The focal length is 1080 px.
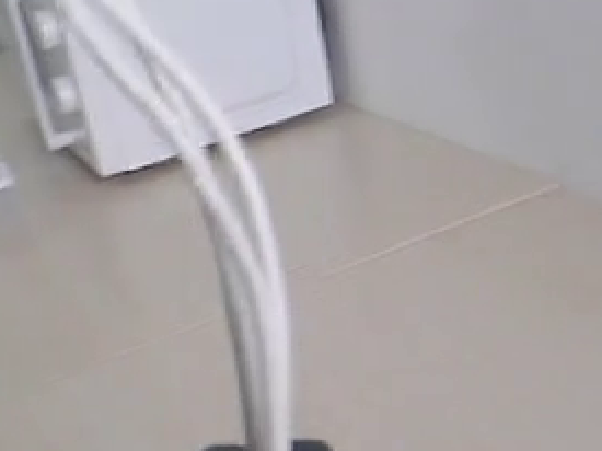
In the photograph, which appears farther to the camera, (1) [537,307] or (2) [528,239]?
(2) [528,239]

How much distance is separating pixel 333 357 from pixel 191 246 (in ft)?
0.897

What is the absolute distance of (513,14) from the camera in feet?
3.169

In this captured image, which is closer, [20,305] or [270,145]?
[20,305]

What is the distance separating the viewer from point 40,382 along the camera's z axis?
825mm

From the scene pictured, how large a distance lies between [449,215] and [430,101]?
0.707 ft

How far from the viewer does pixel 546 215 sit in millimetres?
925

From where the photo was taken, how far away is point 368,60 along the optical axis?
1.235 metres

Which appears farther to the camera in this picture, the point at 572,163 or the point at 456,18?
the point at 456,18

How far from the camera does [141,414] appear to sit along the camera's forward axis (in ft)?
2.481

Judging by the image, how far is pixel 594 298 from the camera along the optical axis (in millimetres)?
789

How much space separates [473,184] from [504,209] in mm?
68

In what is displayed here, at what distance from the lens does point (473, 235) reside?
36.11 inches

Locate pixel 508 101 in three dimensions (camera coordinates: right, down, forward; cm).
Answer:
(19.3, -11.5, 101.4)

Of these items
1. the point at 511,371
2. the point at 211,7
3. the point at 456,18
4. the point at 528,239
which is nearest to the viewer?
the point at 511,371

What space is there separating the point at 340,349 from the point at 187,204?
0.374 metres

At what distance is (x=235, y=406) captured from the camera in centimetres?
74.3

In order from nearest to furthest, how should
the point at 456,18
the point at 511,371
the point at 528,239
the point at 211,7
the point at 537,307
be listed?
the point at 511,371 → the point at 537,307 → the point at 528,239 → the point at 456,18 → the point at 211,7

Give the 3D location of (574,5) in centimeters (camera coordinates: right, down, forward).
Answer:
(22.1, -17.8, 89.0)

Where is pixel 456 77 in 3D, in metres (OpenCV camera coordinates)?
(0.154, -0.147, 1.082)

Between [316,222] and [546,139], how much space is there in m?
0.220

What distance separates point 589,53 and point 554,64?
46mm

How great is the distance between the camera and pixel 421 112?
116.5cm
